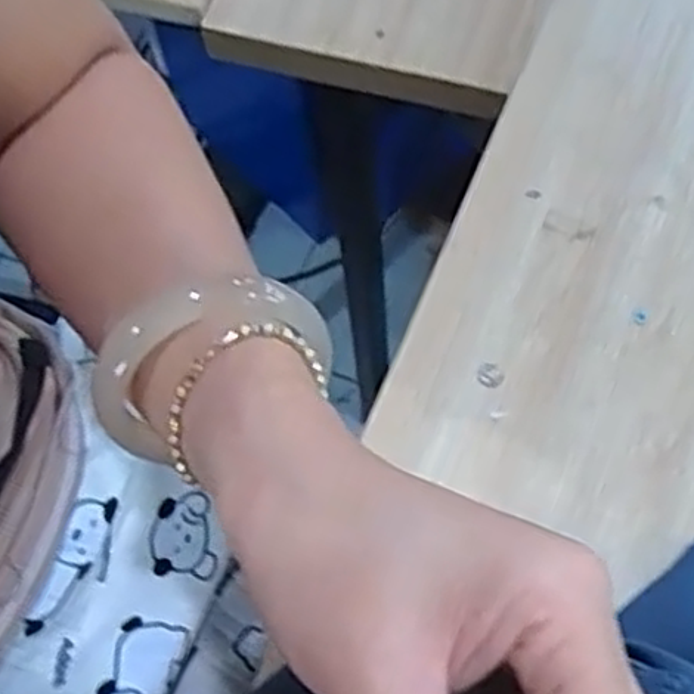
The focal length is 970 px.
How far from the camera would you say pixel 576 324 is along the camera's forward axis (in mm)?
449

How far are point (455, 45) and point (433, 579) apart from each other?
44.9 cm

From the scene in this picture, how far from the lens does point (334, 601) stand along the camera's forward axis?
0.196m

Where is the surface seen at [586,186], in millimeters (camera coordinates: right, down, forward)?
(119, -78, 477)

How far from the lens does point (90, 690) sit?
1.244 feet

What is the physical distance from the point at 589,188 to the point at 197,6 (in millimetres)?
267

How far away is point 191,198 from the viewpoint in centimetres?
32.2

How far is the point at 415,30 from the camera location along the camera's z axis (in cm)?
58.8

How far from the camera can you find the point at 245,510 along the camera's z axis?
22.2 cm

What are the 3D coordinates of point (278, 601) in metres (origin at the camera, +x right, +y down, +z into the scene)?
(-0.014, 0.056, 0.209)

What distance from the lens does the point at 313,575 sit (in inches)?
7.98

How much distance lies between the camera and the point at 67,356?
44.5 centimetres

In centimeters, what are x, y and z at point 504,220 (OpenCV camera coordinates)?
(7.9, -6.1, 48.1)

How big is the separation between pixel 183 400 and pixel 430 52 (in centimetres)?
37.4

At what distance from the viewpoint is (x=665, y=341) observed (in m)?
0.441
